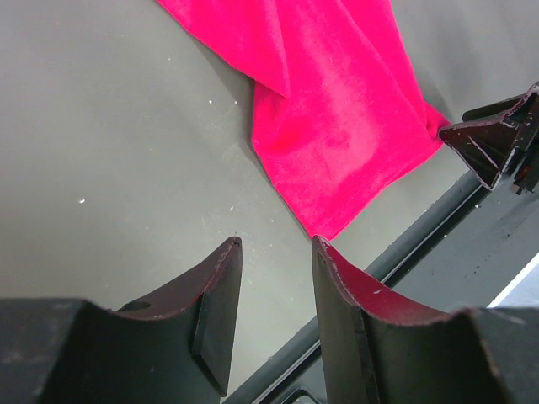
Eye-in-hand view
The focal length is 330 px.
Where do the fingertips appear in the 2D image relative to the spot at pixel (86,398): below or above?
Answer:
Above.
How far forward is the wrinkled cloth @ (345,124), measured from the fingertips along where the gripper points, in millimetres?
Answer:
165 millimetres.
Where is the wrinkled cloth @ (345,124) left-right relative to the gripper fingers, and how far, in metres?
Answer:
Right by 0.062 metres.
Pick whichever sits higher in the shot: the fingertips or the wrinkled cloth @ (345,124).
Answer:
The wrinkled cloth @ (345,124).
